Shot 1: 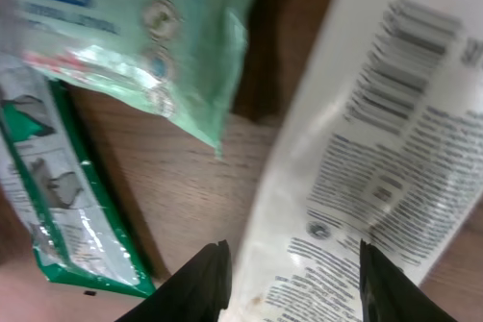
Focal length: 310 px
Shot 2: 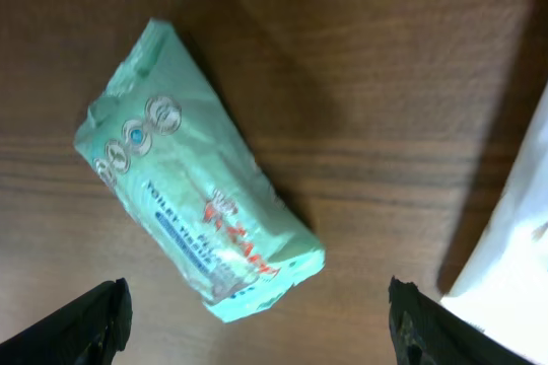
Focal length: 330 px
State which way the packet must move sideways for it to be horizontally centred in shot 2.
Left

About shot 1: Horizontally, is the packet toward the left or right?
Right

